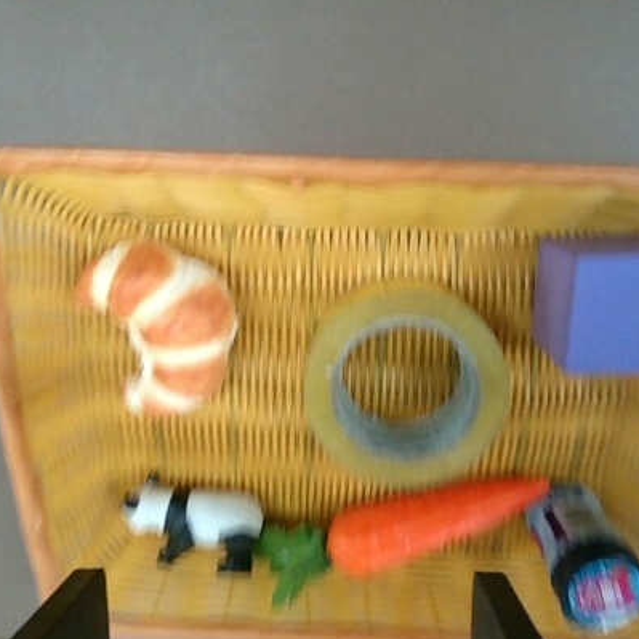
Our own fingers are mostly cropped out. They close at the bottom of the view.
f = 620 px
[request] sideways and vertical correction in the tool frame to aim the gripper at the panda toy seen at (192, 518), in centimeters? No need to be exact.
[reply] In the gripper's frame, pointing the fingers straight at the panda toy seen at (192, 518) calls for a shift of 7 centimeters to the left and 5 centimeters down.
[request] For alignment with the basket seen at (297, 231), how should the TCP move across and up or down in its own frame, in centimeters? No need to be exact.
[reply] The alignment correction needed for the basket seen at (297, 231) in gripper coordinates is 1 centimeter to the left and 13 centimeters up.
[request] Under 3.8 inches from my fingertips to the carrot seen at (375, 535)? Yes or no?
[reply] no
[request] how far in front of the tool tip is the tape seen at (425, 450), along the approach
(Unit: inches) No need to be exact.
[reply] Looking down the gripper's axis, the fingertips are behind the tape seen at (425, 450) by 8 inches.
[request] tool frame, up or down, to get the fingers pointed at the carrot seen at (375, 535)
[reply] To aim directly at the carrot seen at (375, 535), the end effector must shift, in its own frame, down.
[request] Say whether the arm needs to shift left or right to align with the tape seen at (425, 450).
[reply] Relative to the end effector, the tape seen at (425, 450) falls on the right.
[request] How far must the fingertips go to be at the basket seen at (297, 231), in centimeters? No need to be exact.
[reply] The straight-line distance between the gripper tips and the basket seen at (297, 231) is 24 centimeters.
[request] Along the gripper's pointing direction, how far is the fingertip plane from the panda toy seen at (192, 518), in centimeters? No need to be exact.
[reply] Along where the gripper points, the separation between its tips and the panda toy seen at (192, 518) is 22 centimeters.
